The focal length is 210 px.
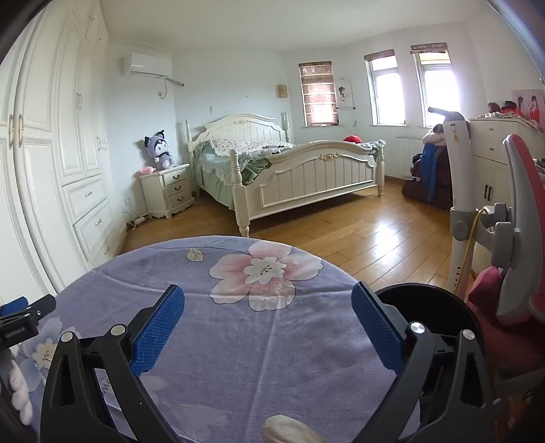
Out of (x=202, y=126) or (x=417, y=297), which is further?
(x=202, y=126)

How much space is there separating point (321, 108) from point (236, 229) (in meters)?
3.19

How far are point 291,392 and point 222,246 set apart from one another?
28.6cm

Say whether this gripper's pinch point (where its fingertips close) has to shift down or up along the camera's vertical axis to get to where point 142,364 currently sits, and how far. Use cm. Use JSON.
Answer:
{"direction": "down", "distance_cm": 1.8}

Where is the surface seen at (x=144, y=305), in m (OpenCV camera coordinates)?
(-0.178, 0.112, 0.251)

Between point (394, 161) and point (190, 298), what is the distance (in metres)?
3.63

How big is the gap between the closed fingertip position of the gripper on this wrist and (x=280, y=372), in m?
0.10

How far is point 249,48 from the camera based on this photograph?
287.4 centimetres

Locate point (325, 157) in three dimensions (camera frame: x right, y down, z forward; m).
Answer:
(0.543, -0.657, 1.827)

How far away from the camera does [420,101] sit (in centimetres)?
209.0

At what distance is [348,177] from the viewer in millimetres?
2055

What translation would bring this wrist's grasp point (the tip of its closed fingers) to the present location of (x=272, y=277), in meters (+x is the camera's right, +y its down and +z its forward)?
(0.007, 0.033, 0.159)

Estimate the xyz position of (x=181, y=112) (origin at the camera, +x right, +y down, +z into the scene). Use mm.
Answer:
(-1398, -1870, 2840)

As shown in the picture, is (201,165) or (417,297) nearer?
(417,297)

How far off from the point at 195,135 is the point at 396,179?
11.178ft

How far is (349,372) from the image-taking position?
14.0 centimetres

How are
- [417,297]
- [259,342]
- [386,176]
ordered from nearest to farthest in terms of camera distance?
[259,342]
[417,297]
[386,176]

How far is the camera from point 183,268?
0.33m

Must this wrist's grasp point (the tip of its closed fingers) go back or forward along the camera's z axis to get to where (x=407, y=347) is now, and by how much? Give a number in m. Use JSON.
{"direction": "back", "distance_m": 0.075}

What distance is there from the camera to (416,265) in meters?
1.06

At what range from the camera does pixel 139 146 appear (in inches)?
89.38

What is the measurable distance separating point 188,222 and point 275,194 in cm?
110.5

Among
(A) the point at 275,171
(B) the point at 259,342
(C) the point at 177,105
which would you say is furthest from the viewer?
(C) the point at 177,105

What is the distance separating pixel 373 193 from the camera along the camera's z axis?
254.8cm

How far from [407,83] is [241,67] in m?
2.88

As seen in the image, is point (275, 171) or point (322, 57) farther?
point (322, 57)

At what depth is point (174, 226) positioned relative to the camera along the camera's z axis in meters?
2.16
